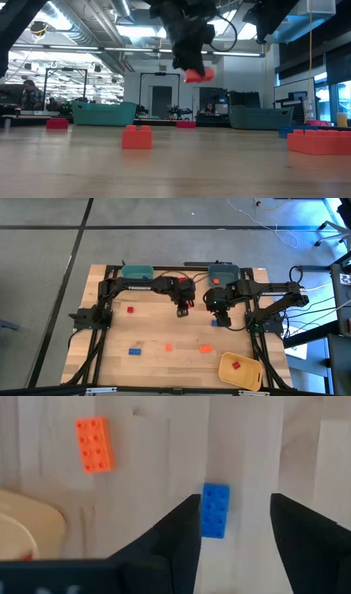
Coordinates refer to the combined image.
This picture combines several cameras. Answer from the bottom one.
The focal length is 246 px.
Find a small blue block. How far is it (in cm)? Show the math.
Position in the image: (214, 510)
Edge pixels: (215, 483), (215, 538)
Span in pixels = 538 − 483 = 55 px
Actual span ≈ 6.7 cm
Depth = focal length × actual span ÷ span in pixels = 246 × 6.7 ÷ 55 = 30.0 cm
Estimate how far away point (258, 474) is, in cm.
31.6
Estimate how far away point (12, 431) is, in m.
0.303
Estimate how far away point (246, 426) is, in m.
0.308
